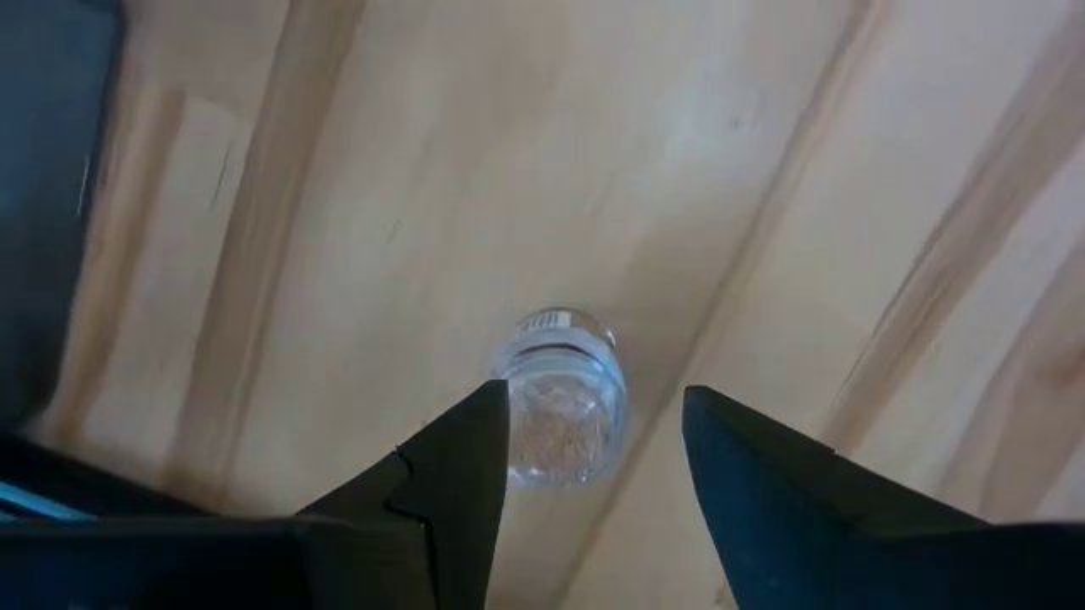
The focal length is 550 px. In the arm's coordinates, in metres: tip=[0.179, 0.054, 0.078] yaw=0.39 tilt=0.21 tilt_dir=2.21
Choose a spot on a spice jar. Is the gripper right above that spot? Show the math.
Spice jar: at (560, 448)
Spot straight below the gripper: (592, 357)
Gap right in the picture ≈ -0.009 m
Gap up in the picture ≈ -0.019 m
Picture right, in the arm's axes = (cos(yaw), sin(yaw)) = (cos(0.39), sin(0.39)) = (0.925, 0.380)
Picture up, in the arm's axes = (-sin(yaw), cos(yaw)) = (-0.380, 0.925)
Move = gap right × picture right + gap up × picture up = -0.009 × (0.925, 0.380) + (-0.019) × (-0.380, 0.925) = (-0.001, -0.021) m
Goal = tip + move = (0.179, 0.054) + (-0.001, -0.021) = (0.178, 0.033) m
Distance to move = √((-0.001)² + (-0.021)²) = 0.021 m
Lined up (within 0.02 m)? 0.021 ≥ 0.02, so no
